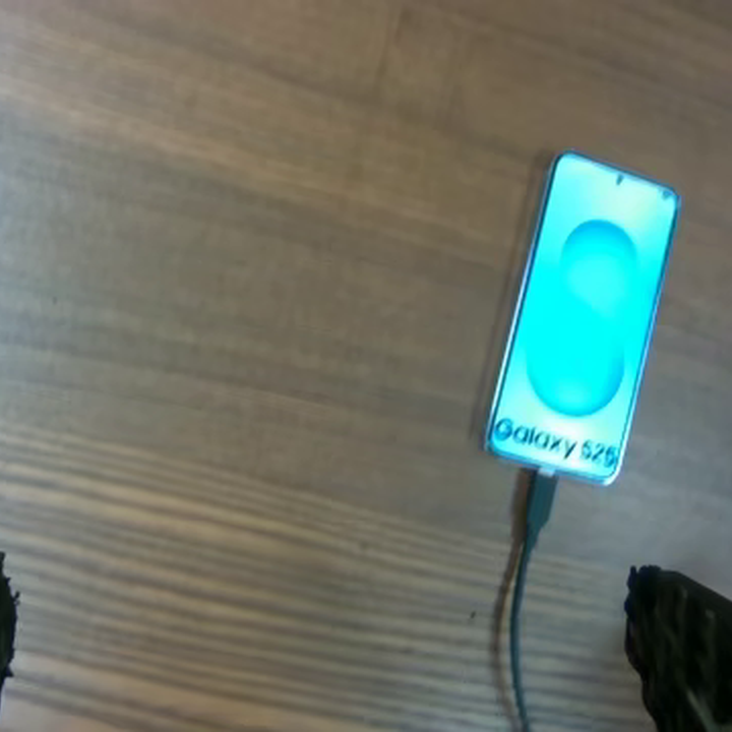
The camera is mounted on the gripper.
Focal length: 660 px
how long the phone is? A rough figure will do.
148mm
Could you estimate how far the phone is from the camera? A rough figure will do.
313mm
